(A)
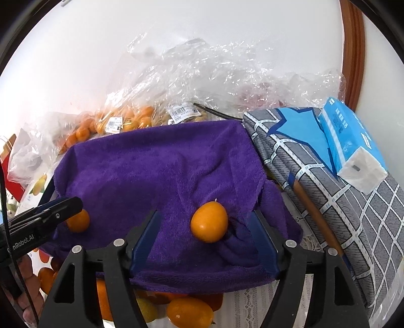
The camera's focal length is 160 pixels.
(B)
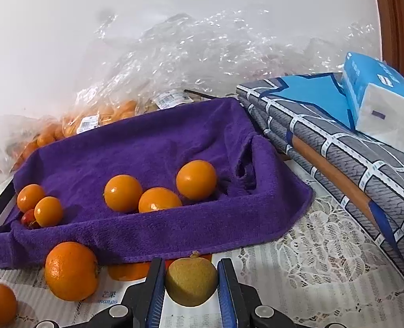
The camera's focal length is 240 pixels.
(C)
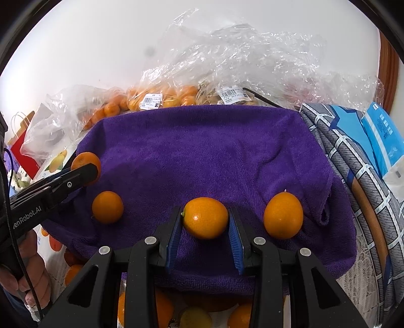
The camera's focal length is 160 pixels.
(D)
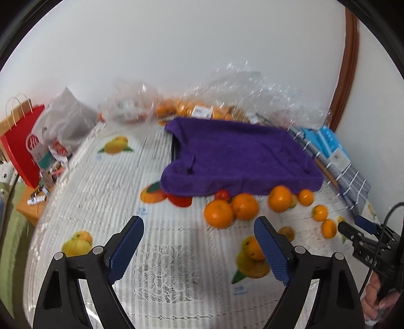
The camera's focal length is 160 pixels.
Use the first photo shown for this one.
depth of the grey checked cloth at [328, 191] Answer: 0.110 m.
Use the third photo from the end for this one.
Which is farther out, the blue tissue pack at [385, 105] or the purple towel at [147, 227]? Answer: The blue tissue pack.
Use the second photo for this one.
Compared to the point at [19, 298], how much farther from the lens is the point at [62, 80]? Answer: 0.313 m.
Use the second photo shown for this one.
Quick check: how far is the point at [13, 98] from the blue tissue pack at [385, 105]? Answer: 0.720 m.
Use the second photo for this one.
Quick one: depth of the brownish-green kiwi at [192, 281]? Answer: 0.096 m.
